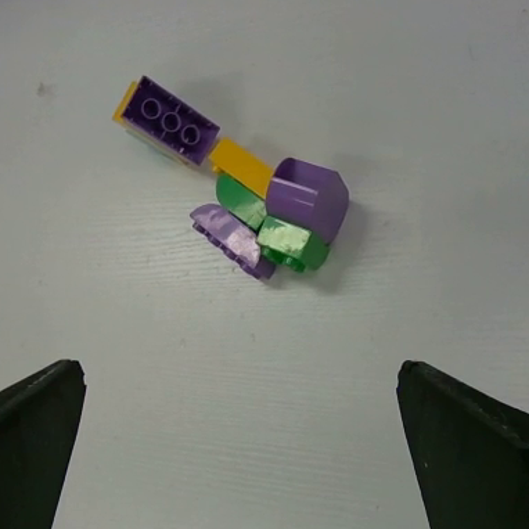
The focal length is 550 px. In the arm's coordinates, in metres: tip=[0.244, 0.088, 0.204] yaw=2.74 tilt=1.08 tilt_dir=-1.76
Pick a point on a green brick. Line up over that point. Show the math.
Green brick: at (290, 245)
Spot straight below the gripper: (363, 384)
Offset right in the image ≈ -0.031 m
Offset up in the image ≈ 0.080 m
Image right, in the arm's axes = (cos(yaw), sin(yaw)) = (cos(2.74), sin(2.74)) = (-0.920, 0.391)
Image up, in the arm's axes = (-sin(yaw), cos(yaw)) = (-0.391, -0.920)
Move = offset right × image right + offset up × image up = -0.031 × (-0.920, 0.391) + 0.080 × (-0.391, -0.920) = (-0.003, -0.086) m
New position = tip + move = (0.244, 0.088) + (-0.003, -0.086) = (0.241, 0.002) m
Distance to move = √((-0.003)² + (-0.086)²) = 0.086 m
Lined up to begin with (within 0.02 m)? 0.086 ≥ 0.02, so no
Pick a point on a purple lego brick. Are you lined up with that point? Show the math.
Purple lego brick: at (225, 231)
Spot straight below the gripper: (363, 384)
Offset right in the image ≈ -0.080 m
Offset up in the image ≈ 0.099 m
Image right, in the arm's axes = (cos(yaw), sin(yaw)) = (cos(2.74), sin(2.74)) = (-0.920, 0.391)
Image up, in the arm's axes = (-sin(yaw), cos(yaw)) = (-0.391, -0.920)
Move = offset right × image right + offset up × image up = -0.080 × (-0.920, 0.391) + 0.099 × (-0.391, -0.920) = (0.035, -0.122) m
New position = tip + move = (0.244, 0.088) + (0.035, -0.122) = (0.279, -0.034) m
Distance to move = √(0.035² + (-0.122)²) = 0.127 m
Lined up (within 0.02 m)? 0.127 ≥ 0.02, so no
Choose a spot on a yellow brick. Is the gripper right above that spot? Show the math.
Yellow brick: at (231, 159)
Spot straight below the gripper: (363, 384)
Offset right in the image ≈ -0.075 m
Offset up in the image ≈ 0.148 m
Image right, in the arm's axes = (cos(yaw), sin(yaw)) = (cos(2.74), sin(2.74)) = (-0.920, 0.391)
Image up, in the arm's axes = (-sin(yaw), cos(yaw)) = (-0.391, -0.920)
Move = offset right × image right + offset up × image up = -0.075 × (-0.920, 0.391) + 0.148 × (-0.391, -0.920) = (0.011, -0.165) m
New position = tip + move = (0.244, 0.088) + (0.011, -0.165) = (0.255, -0.077) m
Distance to move = √(0.011² + (-0.165)²) = 0.165 m
Lined up (within 0.02 m)? 0.165 ≥ 0.02, so no
